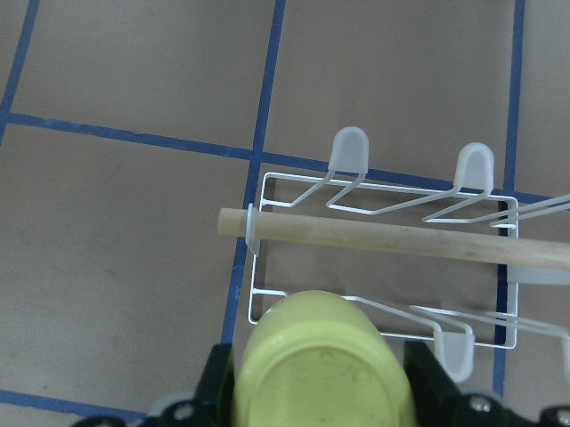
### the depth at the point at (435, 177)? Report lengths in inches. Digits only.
14.9

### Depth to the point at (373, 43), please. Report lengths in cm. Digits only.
39.9

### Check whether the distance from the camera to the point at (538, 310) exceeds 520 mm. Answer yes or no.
no

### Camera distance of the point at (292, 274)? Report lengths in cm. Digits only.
36.4

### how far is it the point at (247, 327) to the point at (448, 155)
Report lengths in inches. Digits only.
9.4

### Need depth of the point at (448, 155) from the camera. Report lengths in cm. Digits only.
38.3

